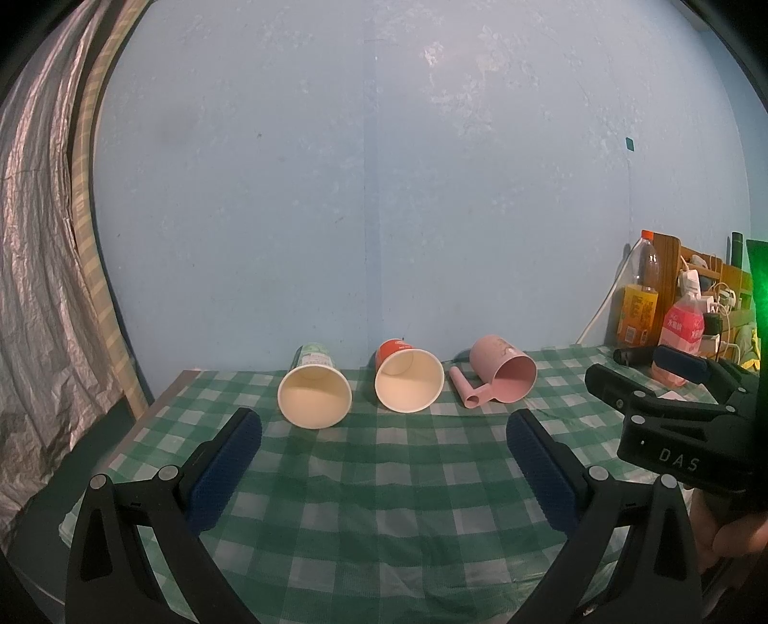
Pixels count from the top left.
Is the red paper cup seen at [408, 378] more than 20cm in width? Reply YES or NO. NO
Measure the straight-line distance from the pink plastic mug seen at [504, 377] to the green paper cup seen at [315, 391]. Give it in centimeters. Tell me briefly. Estimated: 27.7cm.
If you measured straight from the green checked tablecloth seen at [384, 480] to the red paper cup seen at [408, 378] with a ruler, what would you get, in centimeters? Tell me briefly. Straight line: 16.5cm.
